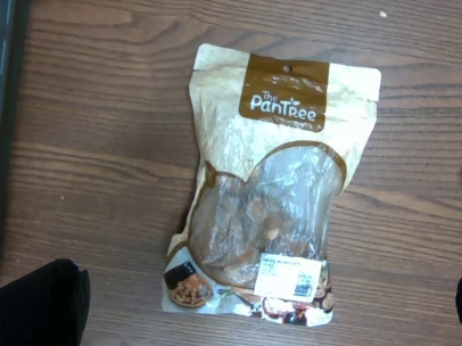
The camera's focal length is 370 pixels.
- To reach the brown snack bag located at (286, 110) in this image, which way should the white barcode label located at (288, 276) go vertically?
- Up.
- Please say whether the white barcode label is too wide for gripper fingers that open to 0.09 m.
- No.
